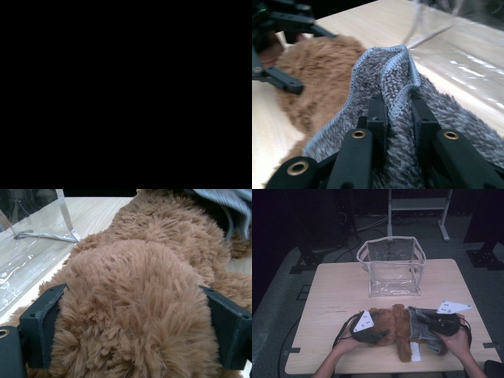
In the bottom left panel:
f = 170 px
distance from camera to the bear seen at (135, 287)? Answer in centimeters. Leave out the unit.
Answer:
8
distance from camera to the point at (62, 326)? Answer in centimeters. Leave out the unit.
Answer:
7
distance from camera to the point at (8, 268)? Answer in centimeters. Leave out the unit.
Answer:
30
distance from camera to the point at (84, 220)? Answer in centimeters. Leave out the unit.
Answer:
41
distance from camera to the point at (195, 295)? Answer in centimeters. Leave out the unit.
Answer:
8
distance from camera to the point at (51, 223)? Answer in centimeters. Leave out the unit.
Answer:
32
